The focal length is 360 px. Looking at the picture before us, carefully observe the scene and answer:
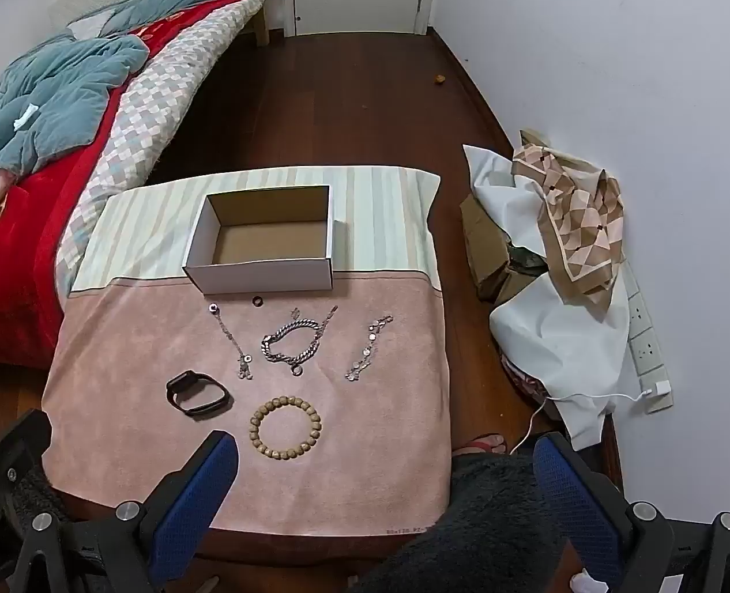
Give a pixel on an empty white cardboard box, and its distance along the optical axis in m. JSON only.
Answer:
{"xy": [261, 279], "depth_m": 0.425}

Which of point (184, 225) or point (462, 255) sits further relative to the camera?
point (462, 255)

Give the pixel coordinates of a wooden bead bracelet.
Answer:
(285, 429)

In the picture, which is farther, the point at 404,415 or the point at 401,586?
the point at 404,415

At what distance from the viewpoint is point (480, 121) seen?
141.4 cm

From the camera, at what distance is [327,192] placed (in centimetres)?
46.0

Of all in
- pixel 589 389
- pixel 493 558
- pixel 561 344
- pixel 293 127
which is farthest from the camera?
pixel 293 127

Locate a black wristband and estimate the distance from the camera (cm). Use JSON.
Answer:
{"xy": [198, 394], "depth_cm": 38.4}

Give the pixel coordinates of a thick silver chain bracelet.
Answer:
(294, 342)

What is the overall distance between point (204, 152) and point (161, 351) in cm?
113.3

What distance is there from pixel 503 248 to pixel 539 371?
0.306 metres

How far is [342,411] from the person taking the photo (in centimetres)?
38.3

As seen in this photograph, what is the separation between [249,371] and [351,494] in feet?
0.601

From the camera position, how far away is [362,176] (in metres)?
0.560

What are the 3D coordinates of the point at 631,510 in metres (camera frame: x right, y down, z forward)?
(0.062, 0.049, 0.054)

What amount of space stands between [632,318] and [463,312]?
1.497 feet

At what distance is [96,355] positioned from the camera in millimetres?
398

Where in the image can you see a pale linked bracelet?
(369, 348)

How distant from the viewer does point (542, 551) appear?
8.83 inches

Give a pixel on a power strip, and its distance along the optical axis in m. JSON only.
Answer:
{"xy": [647, 345], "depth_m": 0.605}

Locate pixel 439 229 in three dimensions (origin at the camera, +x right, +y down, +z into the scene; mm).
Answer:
(229, -214, 1087)

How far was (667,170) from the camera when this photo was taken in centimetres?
49.9

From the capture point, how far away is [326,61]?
1652mm
